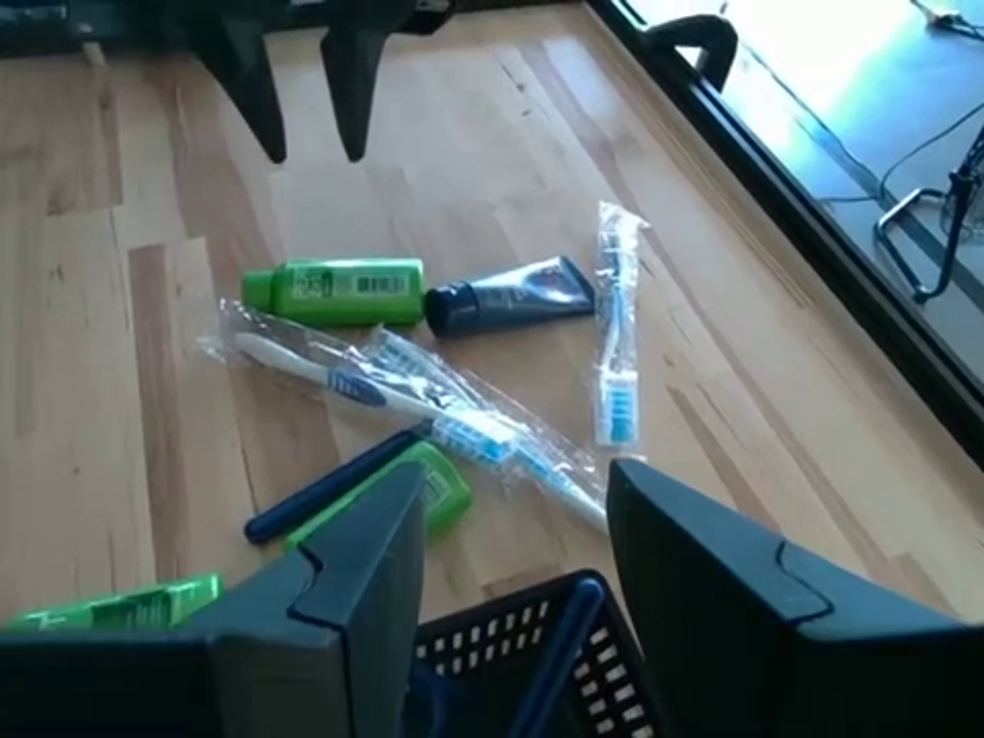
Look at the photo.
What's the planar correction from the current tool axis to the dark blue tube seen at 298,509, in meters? The gripper should go 0.085 meters left and 0.107 meters down.
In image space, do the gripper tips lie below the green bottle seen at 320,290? Yes.
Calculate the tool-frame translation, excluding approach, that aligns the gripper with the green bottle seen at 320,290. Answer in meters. Aligning the claw with the green bottle seen at 320,290 in the gripper's frame takes 0.087 meters left and 0.029 meters down.
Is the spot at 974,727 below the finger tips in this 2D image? Yes.
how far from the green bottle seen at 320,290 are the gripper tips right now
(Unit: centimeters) Close to 26.3 centimeters.
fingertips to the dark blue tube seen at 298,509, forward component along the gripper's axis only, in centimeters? Approx. 15.7 centimeters.
